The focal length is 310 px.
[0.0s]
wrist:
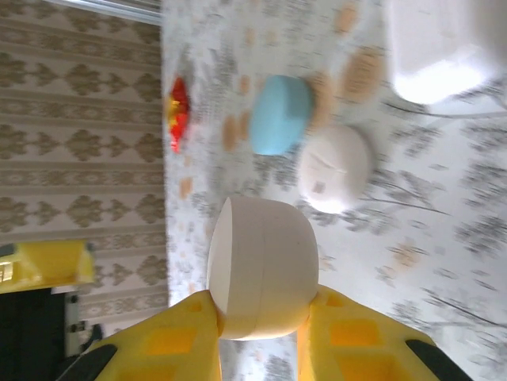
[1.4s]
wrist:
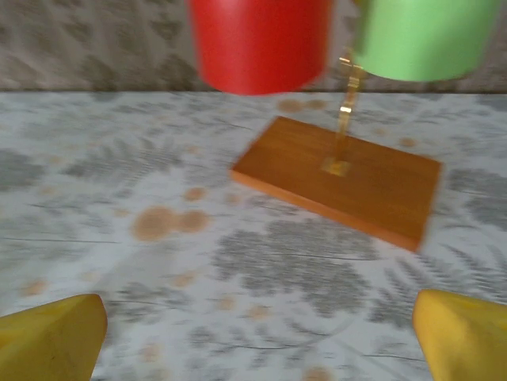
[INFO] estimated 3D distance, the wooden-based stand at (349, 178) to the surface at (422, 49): 17 cm
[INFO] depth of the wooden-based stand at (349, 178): 34 cm
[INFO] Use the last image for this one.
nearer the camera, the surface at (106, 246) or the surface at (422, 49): the surface at (422, 49)
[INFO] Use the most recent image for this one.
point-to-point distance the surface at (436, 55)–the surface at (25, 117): 57 cm
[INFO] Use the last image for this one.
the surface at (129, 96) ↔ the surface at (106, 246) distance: 30 cm
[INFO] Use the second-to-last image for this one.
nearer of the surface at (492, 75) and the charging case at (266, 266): the charging case at (266, 266)
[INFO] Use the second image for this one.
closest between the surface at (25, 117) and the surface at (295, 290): the surface at (295, 290)
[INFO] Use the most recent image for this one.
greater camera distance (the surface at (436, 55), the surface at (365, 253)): the surface at (365, 253)
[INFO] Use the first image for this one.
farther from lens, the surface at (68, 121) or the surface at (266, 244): the surface at (68, 121)
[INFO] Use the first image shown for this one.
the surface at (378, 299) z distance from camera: 16 cm
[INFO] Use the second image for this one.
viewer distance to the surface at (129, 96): 51 cm
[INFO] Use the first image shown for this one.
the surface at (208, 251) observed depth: 41 cm
